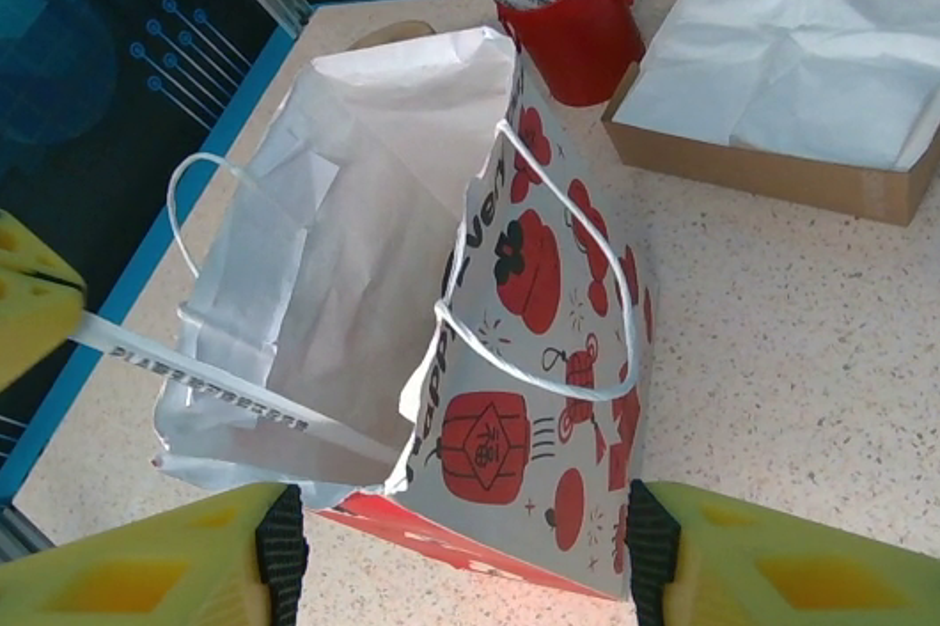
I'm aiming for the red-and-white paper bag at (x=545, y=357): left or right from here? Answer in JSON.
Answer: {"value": "right"}
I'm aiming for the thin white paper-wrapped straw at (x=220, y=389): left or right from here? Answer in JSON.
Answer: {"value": "left"}
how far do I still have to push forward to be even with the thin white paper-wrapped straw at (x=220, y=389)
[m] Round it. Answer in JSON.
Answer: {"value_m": 0.16}
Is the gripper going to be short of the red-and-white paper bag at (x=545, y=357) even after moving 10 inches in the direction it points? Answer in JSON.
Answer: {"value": false}
